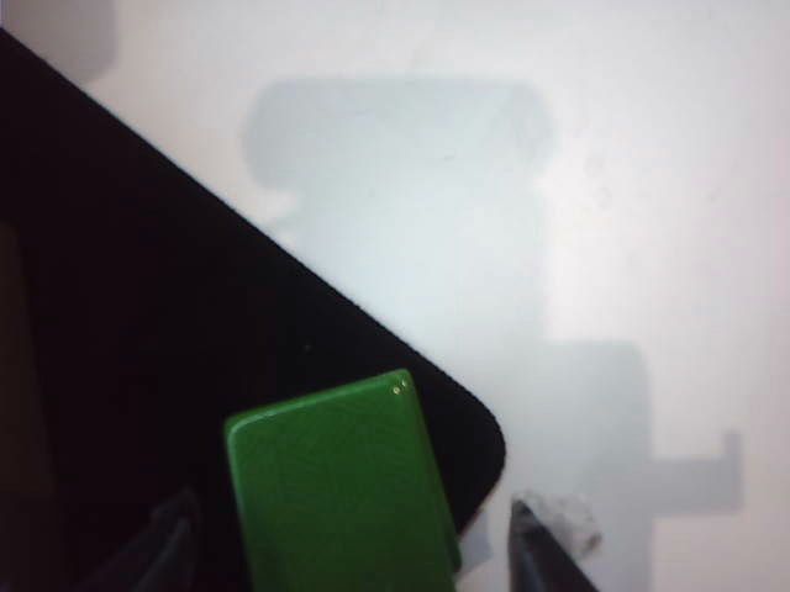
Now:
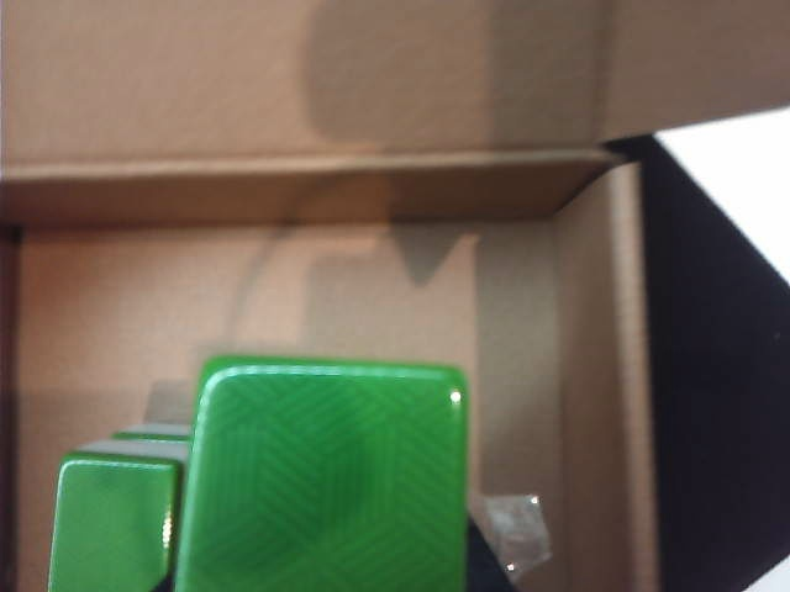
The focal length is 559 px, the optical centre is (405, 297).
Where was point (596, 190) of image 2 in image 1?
out of view
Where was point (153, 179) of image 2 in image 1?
out of view
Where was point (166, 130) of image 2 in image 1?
out of view
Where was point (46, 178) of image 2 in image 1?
out of view
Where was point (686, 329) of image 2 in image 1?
[206, 349]
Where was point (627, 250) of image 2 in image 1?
out of view
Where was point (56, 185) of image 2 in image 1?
out of view
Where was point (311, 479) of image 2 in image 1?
moved
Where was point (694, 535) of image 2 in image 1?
out of view
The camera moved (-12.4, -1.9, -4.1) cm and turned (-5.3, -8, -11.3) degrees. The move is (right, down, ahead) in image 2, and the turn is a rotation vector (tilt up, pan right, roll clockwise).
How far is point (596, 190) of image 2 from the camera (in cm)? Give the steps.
Same point in image 1: out of view, so can't triangulate
Depth ≈ 13.9 cm
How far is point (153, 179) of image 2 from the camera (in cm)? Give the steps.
Same point in image 1: out of view, so can't triangulate
Depth ≈ 14.2 cm
